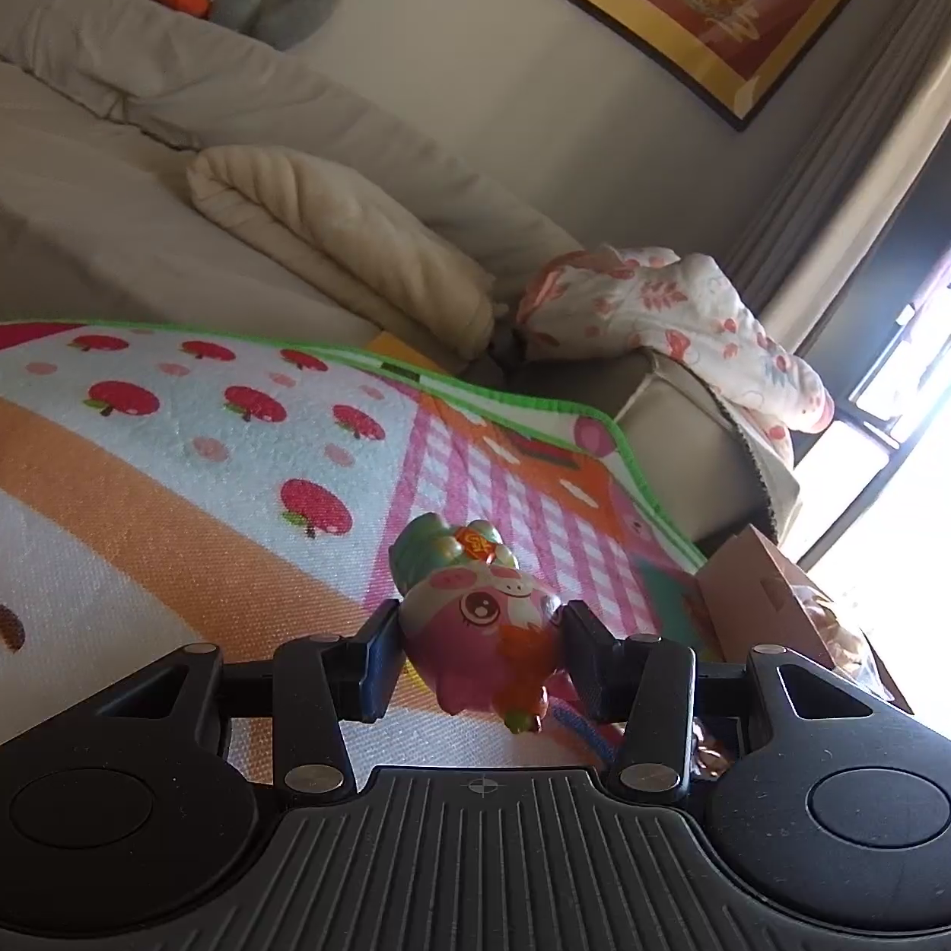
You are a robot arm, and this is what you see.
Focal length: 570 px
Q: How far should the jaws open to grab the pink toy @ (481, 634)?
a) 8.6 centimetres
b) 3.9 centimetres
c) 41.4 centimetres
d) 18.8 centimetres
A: b)
